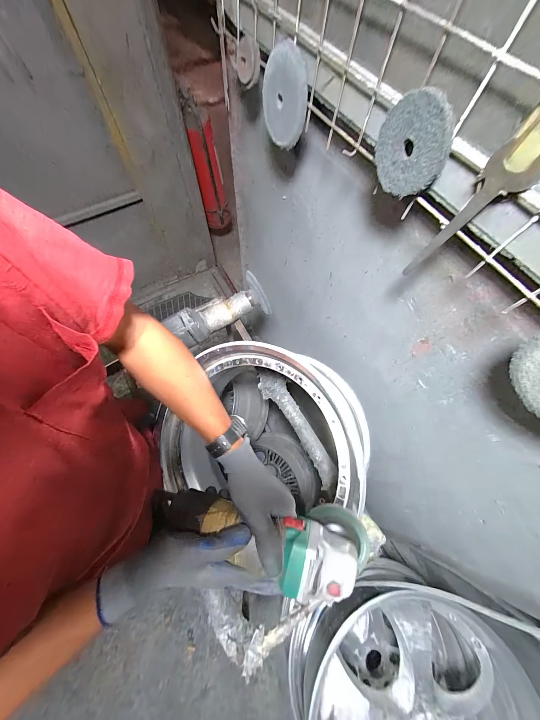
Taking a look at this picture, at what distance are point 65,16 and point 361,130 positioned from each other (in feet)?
3.187

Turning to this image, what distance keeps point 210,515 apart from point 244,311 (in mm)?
490

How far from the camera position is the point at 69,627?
0.822 ft

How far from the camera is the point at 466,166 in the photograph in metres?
0.251

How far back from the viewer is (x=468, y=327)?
0.371m

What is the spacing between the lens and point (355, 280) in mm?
541

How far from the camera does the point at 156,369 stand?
331 millimetres

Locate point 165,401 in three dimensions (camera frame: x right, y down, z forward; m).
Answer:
(-0.147, 0.058, 0.348)

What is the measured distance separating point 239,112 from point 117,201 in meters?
0.710

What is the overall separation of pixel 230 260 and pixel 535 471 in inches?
64.34

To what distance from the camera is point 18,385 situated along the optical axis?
0.575 feet

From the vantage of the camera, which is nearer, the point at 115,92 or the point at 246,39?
the point at 246,39

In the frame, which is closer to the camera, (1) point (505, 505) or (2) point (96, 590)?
(2) point (96, 590)

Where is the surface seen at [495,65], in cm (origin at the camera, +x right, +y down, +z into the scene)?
(18.4, -23.9, 20.2)

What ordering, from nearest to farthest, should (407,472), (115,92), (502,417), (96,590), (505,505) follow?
(96,590), (502,417), (505,505), (407,472), (115,92)

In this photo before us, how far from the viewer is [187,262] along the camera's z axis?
4.909ft

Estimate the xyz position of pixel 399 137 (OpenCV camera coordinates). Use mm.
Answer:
(142, -244, 271)

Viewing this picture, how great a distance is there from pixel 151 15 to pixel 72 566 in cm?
138.1

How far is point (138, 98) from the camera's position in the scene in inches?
36.14

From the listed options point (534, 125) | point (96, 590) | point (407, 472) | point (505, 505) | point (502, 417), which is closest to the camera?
point (534, 125)

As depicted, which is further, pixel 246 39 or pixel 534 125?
pixel 246 39

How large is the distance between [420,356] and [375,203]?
0.283 metres

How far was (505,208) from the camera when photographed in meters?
0.239
